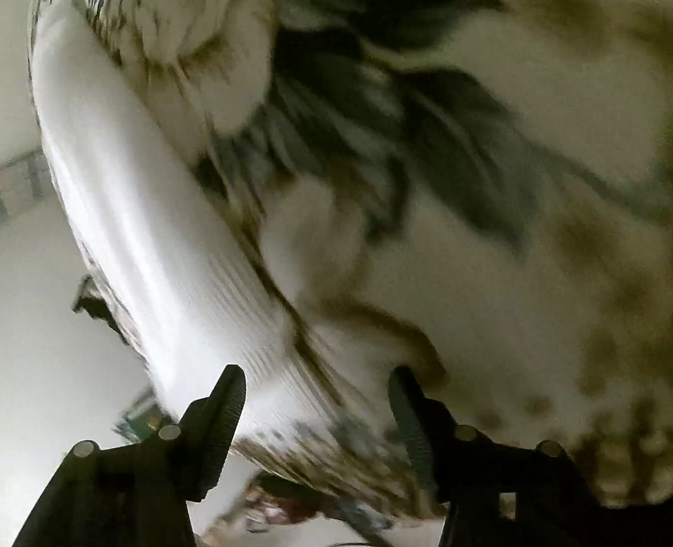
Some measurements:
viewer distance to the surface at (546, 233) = 0.06 m
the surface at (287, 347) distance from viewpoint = 0.15 m
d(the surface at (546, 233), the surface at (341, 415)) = 0.13 m
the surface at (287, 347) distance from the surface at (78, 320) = 1.94 m
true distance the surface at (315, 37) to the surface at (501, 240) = 0.07 m
